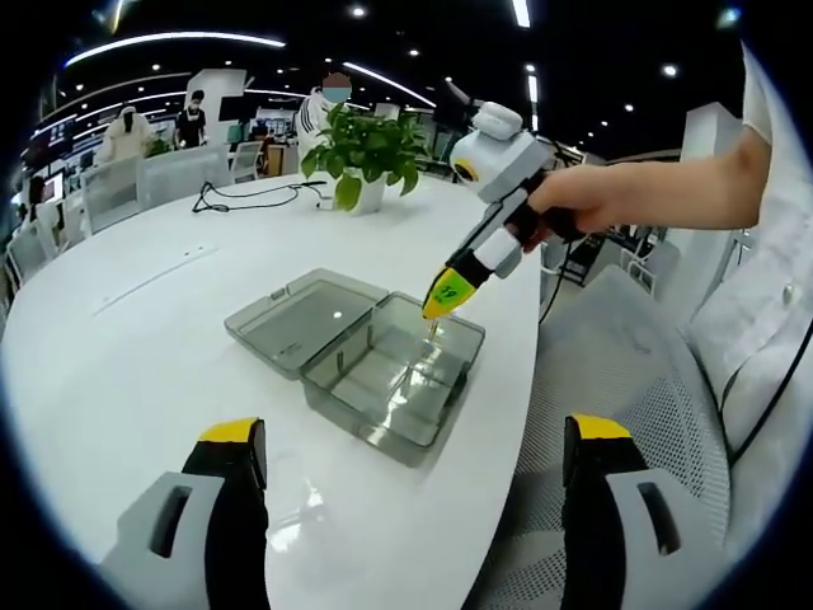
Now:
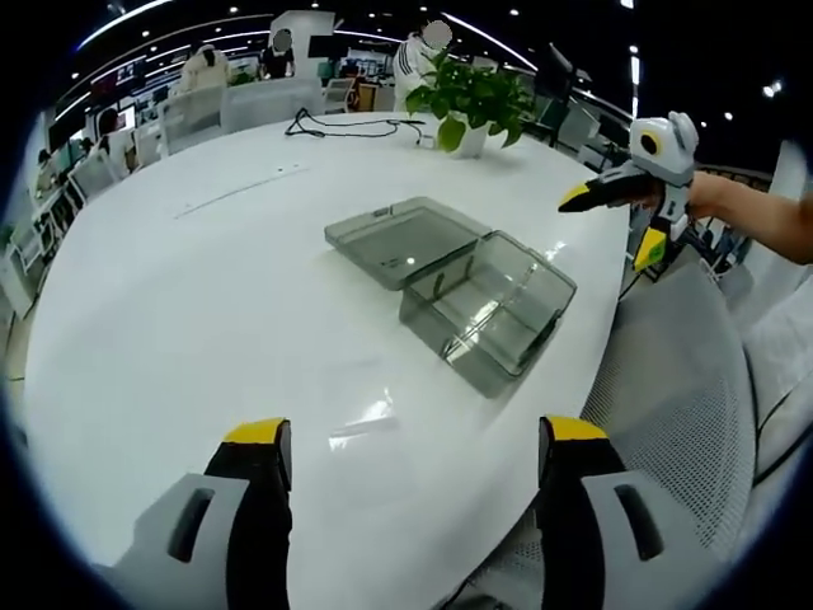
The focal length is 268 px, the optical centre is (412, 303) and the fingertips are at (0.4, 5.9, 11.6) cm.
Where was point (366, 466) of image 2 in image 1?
[308, 553]
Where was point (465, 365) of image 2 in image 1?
[381, 440]
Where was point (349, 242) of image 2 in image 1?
[249, 332]
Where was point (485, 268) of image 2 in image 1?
[388, 332]
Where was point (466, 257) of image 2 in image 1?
[364, 328]
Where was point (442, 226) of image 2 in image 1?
[340, 297]
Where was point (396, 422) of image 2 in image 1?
[325, 509]
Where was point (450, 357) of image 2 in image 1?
[364, 435]
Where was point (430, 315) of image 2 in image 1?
[331, 402]
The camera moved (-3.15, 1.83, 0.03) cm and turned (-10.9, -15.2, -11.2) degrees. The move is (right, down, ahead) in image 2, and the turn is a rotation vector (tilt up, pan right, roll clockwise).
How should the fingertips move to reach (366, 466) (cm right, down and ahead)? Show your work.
In image 1: (308, 553)
Lens distortion: too large to triangulate
Estimated depth ~ 15.2 cm
Right of the camera ~ -3.1 cm
Down from the camera ~ 10.8 cm
Offset = (right, down, depth) - fingertips = (-3.1, 10.8, 15.2) - (0.4, 5.9, 11.6) = (-3.5, 4.9, 3.6) cm
Is that point where the fingertips would close? no
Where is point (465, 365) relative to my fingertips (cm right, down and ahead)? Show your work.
In image 1: (381, 440)
Lens distortion: too large to triangulate
Estimated depth ~ 19.9 cm
Right of the camera ~ 4.1 cm
Down from the camera ~ 4.8 cm
Offset = (right, down, depth) - fingertips = (4.1, 4.8, 19.9) - (0.4, 5.9, 11.6) = (3.7, -1.1, 8.3) cm
Is that point where the fingertips would close? no
